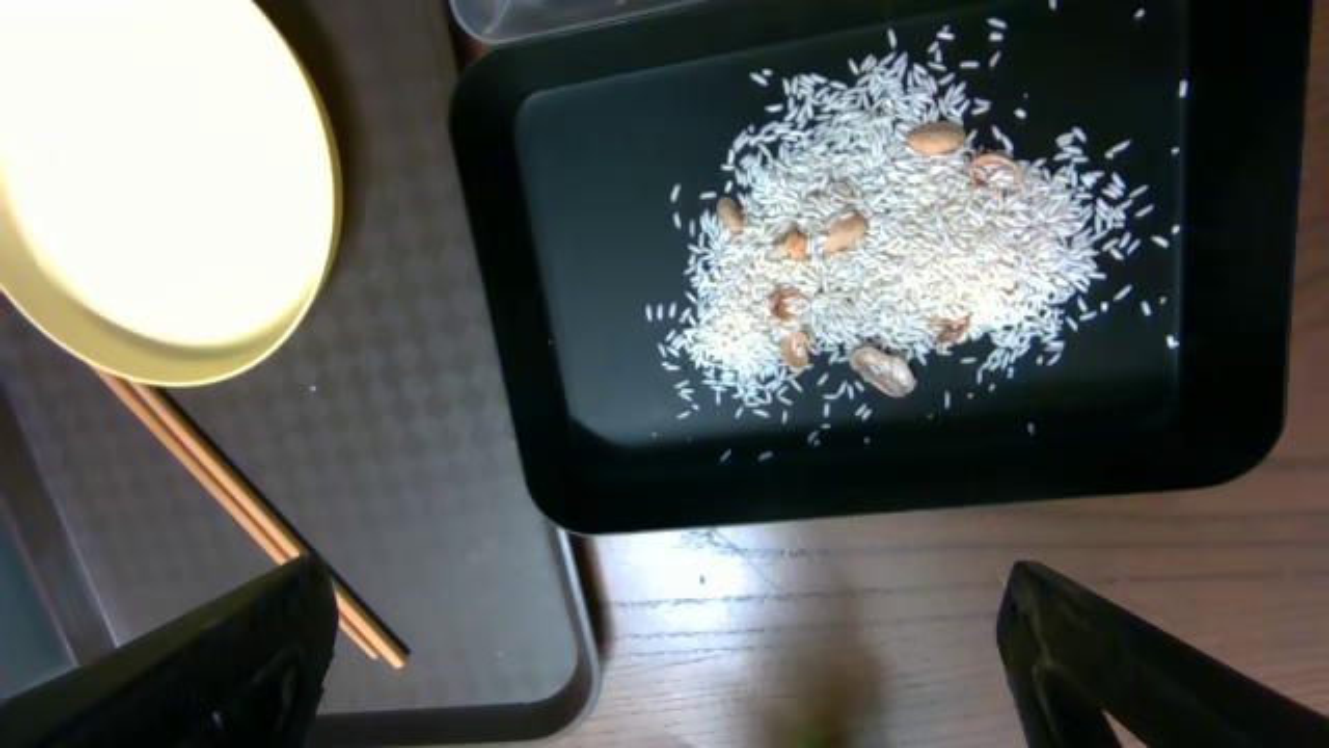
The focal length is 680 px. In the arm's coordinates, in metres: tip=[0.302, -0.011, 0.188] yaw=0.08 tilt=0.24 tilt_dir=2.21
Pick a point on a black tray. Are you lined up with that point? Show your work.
Black tray: at (603, 113)
Going straight down, the gripper lands at: (720, 349)
Error right in the image ≈ -0.049 m
Error up in the image ≈ 0.094 m
Image right, in the arm's axes = (cos(yaw), sin(yaw)) = (cos(0.08), sin(0.08)) = (0.997, 0.080)
Image up, in the arm's axes = (-sin(yaw), cos(yaw)) = (-0.080, 0.997)
Move = error right * image right + error up * image up = -0.049 * (0.997, 0.080) + 0.094 * (-0.080, 0.997) = (-0.056, 0.090) m
Goal = tip + move = (0.302, -0.011) + (-0.056, 0.090) = (0.246, 0.079) m
Length of the move = sqrt((-0.056)^2 + 0.090^2) = 0.106 m
Lined up (within 0.02 m)? 0.106 >= 0.02, so no
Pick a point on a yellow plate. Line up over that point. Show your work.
Yellow plate: at (173, 177)
Going straight down, the gripper lands at: (720, 349)
Error right in the image ≈ -0.246 m
Error up in the image ≈ 0.071 m
Image right, in the arm's axes = (cos(yaw), sin(yaw)) = (cos(0.08), sin(0.08)) = (0.997, 0.080)
Image up, in the arm's axes = (-sin(yaw), cos(yaw)) = (-0.080, 0.997)
Move = error right * image right + error up * image up = -0.246 * (0.997, 0.080) + 0.071 * (-0.080, 0.997) = (-0.251, 0.051) m
Goal = tip + move = (0.302, -0.011) + (-0.251, 0.051) = (0.051, 0.040) m
Length of the move = sqrt((-0.251)^2 + 0.051^2) = 0.256 m
Already lined up (within 0.02 m)? 0.256 >= 0.02, so no
